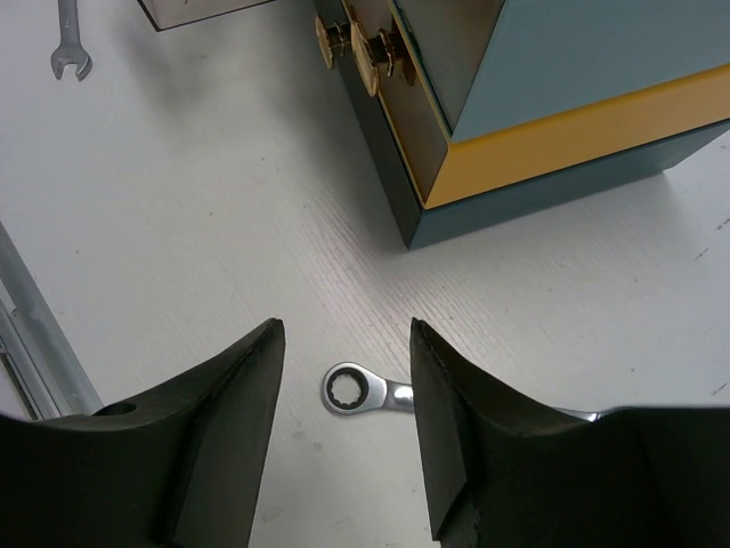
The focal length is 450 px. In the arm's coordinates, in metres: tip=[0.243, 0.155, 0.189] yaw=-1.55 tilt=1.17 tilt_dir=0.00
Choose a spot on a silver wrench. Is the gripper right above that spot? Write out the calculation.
Silver wrench: pixel (365, 392)
Spot straight below the gripper: (344, 373)
Gap right in the picture ≈ 0.015 m
Gap up in the picture ≈ -0.013 m
Picture right, in the arm's axes = (cos(yaw), sin(yaw)) = (cos(-1.55), sin(-1.55)) = (0.021, -1.000)
Picture up, in the arm's axes = (-sin(yaw), cos(yaw)) = (1.000, 0.021)
Move = gap right × picture right + gap up × picture up = 0.015 × (0.021, -1.000) + (-0.013) × (1.000, 0.021) = (-0.013, -0.015) m
Goal = tip + move = (0.243, 0.155) + (-0.013, -0.015) = (0.230, 0.140) m
Distance to move = √((-0.013)² + (-0.015)²) = 0.01985 m
Lined up (within 0.02 m)? 0.01985 < 0.02, so yes
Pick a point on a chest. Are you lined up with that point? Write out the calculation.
Chest: pixel (569, 70)
Spot straight below the gripper: (344, 373)
Gap right in the picture ≈ 0.082 m
Gap up in the picture ≈ 0.097 m
Picture right, in the arm's axes = (cos(yaw), sin(yaw)) = (cos(-1.55), sin(-1.55)) = (0.021, -1.000)
Picture up, in the arm's axes = (-sin(yaw), cos(yaw)) = (1.000, 0.021)
Move = gap right × picture right + gap up × picture up = 0.082 × (0.021, -1.000) + 0.097 × (1.000, 0.021) = (0.099, -0.080) m
Goal = tip + move = (0.243, 0.155) + (0.099, -0.080) = (0.342, 0.075) m
Distance to move = √(0.099² + (-0.080)²) = 0.127 m
Lined up (within 0.02 m)? 0.127 ≥ 0.02, so no
